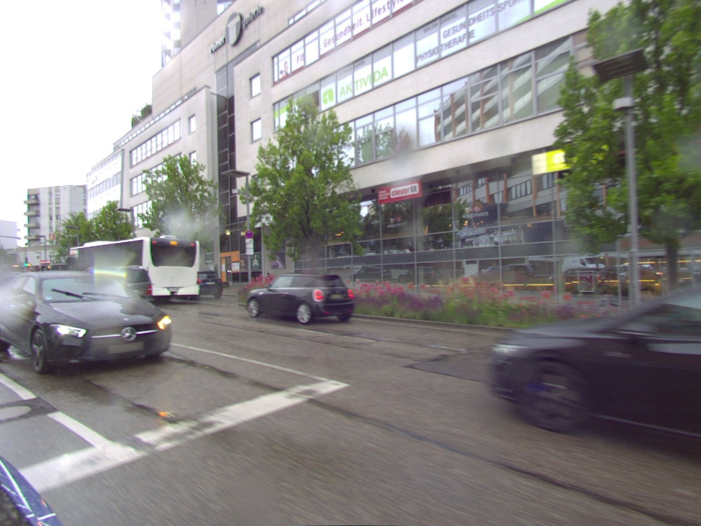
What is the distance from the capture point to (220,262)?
4251 cm

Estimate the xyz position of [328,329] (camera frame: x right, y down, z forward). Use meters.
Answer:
(-0.56, 1.66, 11.24)

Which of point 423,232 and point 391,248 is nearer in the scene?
point 423,232

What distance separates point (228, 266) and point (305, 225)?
72.3 ft

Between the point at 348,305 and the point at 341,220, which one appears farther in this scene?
the point at 341,220

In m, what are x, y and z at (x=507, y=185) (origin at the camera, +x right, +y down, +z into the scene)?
(7.94, -3.80, 22.03)

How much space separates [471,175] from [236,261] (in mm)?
24074

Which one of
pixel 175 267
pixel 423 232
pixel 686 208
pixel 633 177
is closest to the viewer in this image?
pixel 686 208

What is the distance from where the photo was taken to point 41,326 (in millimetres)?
6617

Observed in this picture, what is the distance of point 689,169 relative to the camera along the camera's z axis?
969cm

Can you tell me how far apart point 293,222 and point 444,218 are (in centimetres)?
1551

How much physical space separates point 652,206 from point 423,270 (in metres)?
15.0

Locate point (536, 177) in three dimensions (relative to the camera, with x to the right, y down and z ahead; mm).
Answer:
(9029, -4007, 21041)

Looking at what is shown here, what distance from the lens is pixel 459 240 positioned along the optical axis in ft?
78.0

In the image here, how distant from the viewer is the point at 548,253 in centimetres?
2005

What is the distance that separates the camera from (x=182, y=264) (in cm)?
1914

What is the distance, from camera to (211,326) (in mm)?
11301

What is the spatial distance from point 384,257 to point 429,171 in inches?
257

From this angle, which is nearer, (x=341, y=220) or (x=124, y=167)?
(x=341, y=220)

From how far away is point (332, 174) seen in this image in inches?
906

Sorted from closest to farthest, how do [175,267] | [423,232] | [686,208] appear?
[686,208], [175,267], [423,232]

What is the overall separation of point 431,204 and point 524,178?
6.24 m

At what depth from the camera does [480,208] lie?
22.6 meters
